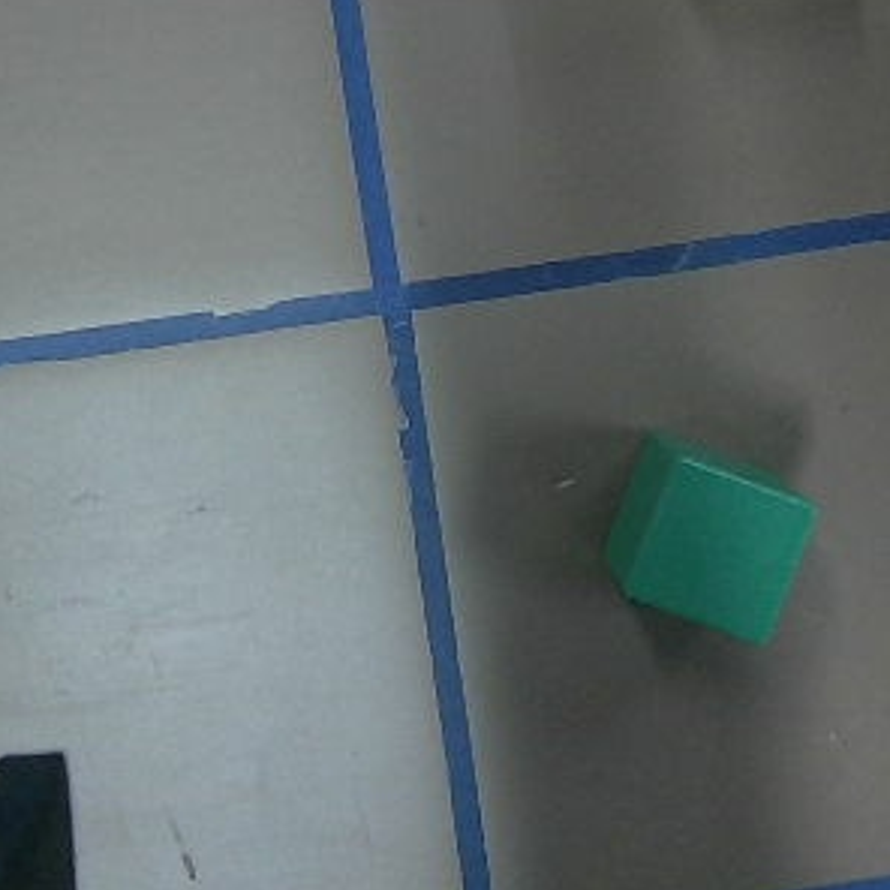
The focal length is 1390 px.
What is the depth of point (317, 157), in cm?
48.7
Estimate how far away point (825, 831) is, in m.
0.504
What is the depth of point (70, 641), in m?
0.499
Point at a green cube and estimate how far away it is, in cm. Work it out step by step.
Position in the image: (708, 539)
Edge pixels: (680, 614), (736, 465)
Size in pixels = sqrt((736 - 680)**2 + (614 - 465)**2) = 159 px
True size ~ 5.2 cm
Depth = focal length * true size / size in pixels = 1390 * 5.2 / 159 = 45.5 cm
